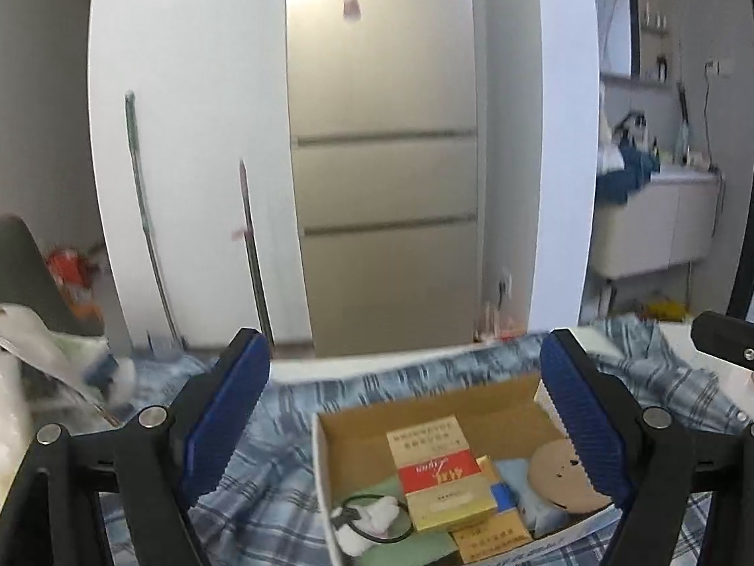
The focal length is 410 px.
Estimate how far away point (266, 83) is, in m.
1.432
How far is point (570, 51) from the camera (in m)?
1.193
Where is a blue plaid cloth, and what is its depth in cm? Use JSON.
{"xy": [260, 534], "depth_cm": 23.7}
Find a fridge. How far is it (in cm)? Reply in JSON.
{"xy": [381, 34], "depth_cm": 100.5}
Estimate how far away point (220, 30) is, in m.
1.334
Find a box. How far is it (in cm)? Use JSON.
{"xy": [503, 423], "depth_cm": 37.0}
